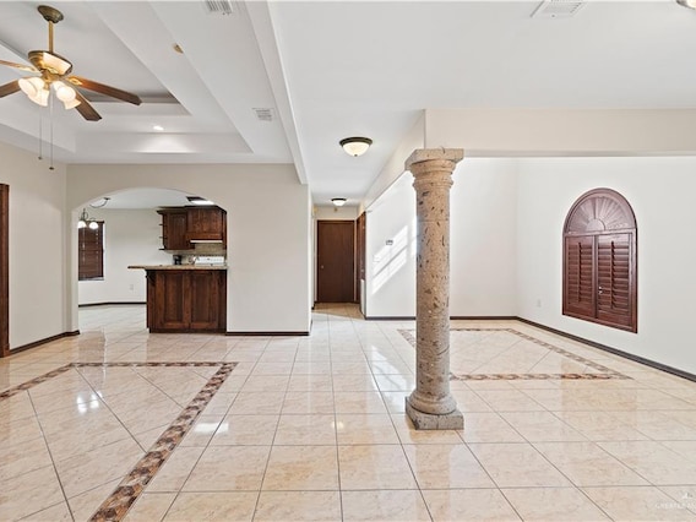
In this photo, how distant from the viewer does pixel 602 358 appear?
187 inches

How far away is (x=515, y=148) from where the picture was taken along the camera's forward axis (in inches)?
119

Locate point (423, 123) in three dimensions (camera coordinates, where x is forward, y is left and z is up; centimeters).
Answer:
(304, -61, 113)

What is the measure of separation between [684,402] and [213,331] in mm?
5708

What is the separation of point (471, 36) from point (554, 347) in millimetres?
4607

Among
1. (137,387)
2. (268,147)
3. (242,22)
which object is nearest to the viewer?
(242,22)

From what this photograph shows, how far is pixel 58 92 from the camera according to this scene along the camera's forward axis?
266 centimetres

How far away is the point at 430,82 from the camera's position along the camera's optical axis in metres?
2.60

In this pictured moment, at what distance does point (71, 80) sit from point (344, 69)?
2035 millimetres

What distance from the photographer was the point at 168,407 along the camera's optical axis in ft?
9.94

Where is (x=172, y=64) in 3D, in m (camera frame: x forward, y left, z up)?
(2.83, 1.39, 1.54)

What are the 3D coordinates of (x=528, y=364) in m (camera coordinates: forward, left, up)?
(4.45, -2.13, -1.23)

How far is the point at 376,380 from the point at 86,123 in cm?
460

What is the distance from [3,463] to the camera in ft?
7.05

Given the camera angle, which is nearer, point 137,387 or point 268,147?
point 137,387

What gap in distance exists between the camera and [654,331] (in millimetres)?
4399

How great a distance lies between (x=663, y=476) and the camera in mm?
2222

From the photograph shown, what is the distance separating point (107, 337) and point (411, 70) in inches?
227

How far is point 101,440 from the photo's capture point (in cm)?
247

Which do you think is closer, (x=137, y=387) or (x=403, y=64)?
(x=403, y=64)

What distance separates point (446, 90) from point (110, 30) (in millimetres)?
2414

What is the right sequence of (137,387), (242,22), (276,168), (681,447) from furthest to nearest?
(276,168) > (137,387) > (681,447) > (242,22)

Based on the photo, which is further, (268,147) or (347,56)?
(268,147)
